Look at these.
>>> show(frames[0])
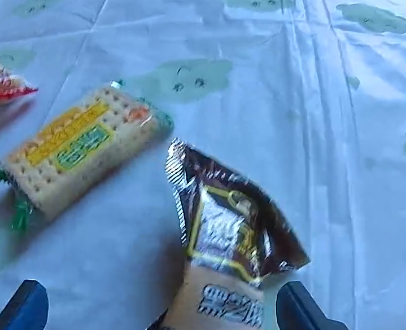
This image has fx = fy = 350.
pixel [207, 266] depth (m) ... 0.125
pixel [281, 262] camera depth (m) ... 0.153
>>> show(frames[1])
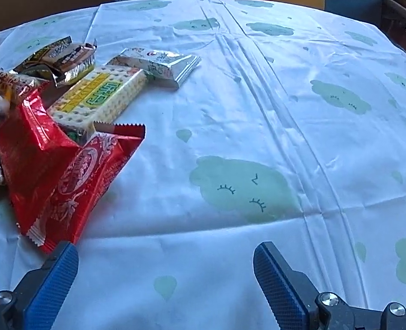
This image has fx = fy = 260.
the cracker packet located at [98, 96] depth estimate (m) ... 0.188
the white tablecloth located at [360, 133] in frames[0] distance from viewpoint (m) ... 0.199
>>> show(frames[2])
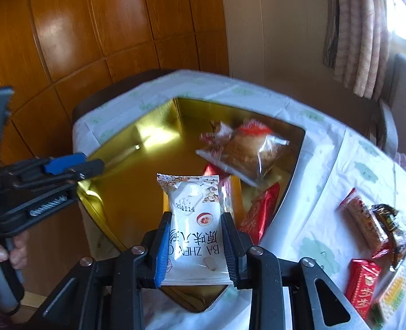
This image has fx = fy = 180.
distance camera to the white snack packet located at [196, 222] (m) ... 0.109
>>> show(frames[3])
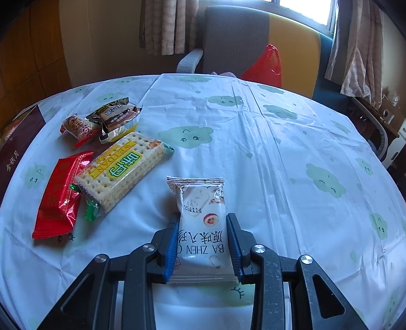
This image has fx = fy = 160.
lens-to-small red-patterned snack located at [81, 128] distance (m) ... 0.165
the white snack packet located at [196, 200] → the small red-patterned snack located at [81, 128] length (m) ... 0.182
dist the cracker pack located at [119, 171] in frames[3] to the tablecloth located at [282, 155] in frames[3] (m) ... 0.178
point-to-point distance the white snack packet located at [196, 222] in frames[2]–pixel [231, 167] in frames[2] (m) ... 0.128
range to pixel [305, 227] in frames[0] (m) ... 0.169
